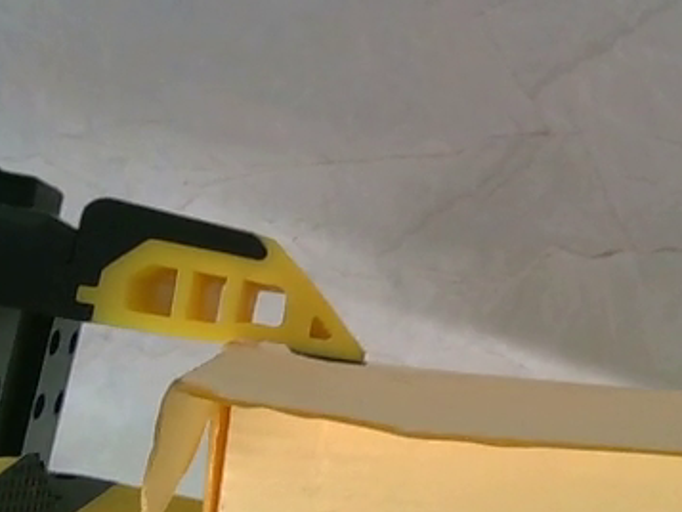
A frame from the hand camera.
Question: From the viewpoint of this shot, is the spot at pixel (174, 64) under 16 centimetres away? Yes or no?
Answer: no

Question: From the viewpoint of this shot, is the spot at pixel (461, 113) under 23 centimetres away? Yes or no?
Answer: no

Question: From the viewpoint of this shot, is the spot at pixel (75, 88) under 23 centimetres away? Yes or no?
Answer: no

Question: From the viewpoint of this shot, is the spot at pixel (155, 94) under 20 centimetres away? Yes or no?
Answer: no

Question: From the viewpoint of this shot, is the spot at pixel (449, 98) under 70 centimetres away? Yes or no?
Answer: yes

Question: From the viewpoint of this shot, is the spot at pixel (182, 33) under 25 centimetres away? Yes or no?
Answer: no

